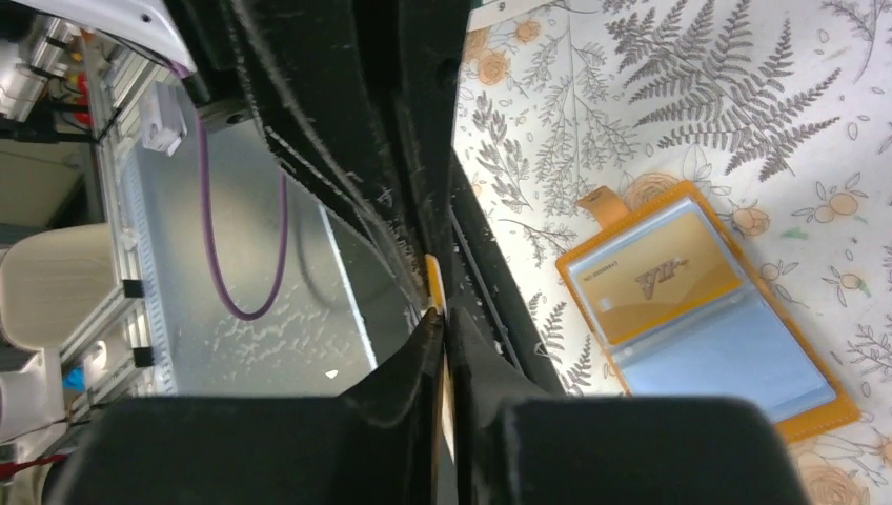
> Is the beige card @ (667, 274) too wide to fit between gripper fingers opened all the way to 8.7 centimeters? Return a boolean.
false
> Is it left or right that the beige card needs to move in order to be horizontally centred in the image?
left
